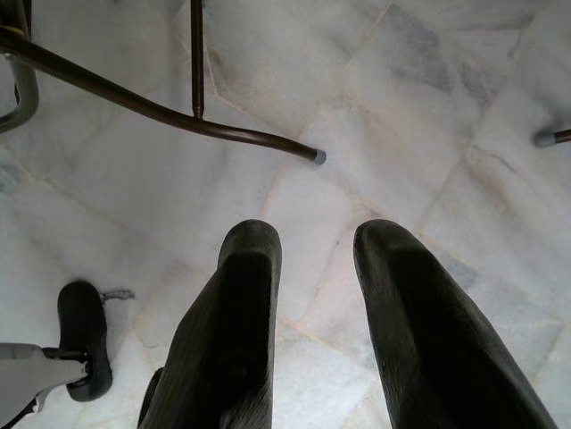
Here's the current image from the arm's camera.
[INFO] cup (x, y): No cup visible
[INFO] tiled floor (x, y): (427, 108)
